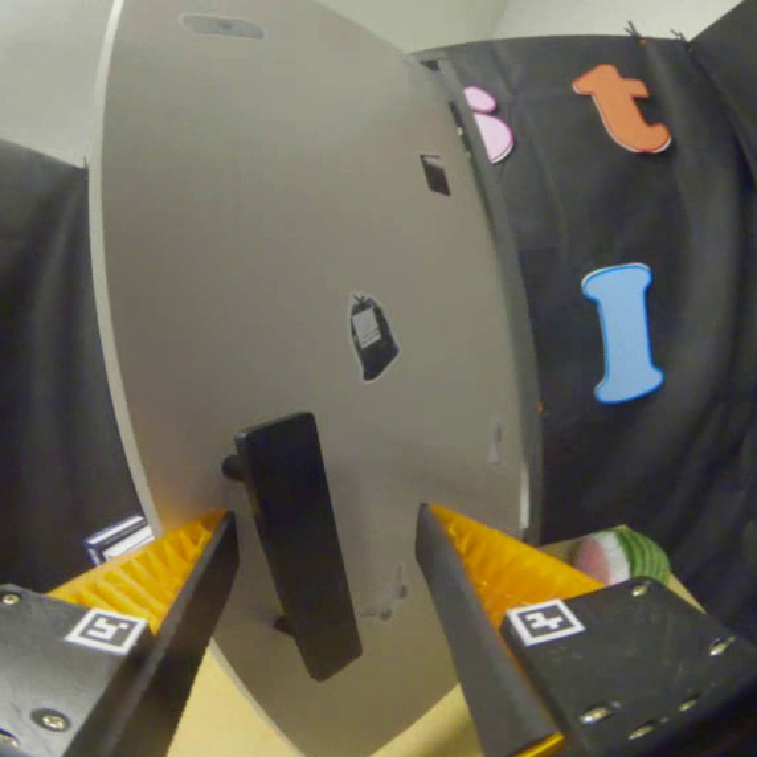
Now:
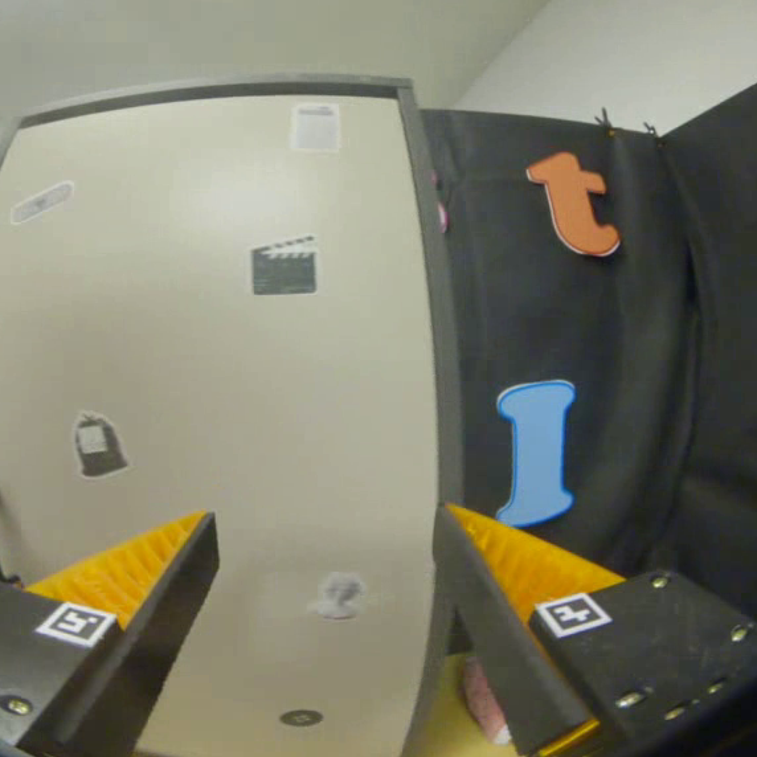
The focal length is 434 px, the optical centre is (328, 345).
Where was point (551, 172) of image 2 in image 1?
[595, 83]
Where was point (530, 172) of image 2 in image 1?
[575, 85]
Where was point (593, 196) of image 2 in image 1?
[638, 100]
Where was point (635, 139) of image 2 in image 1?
[666, 45]
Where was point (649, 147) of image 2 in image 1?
[680, 51]
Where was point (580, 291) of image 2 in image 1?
[641, 183]
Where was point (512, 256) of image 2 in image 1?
[573, 155]
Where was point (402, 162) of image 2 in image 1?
[443, 103]
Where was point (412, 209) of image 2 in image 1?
[459, 140]
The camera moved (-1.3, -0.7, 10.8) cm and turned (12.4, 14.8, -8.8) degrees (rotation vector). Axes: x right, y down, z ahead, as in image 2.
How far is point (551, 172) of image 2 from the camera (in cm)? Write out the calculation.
In image 1: (595, 83)
Lens distortion: too large to triangulate
Depth ≈ 78.2 cm
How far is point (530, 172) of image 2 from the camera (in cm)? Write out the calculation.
In image 1: (575, 85)
Lens distortion: too large to triangulate
Depth ≈ 78.1 cm
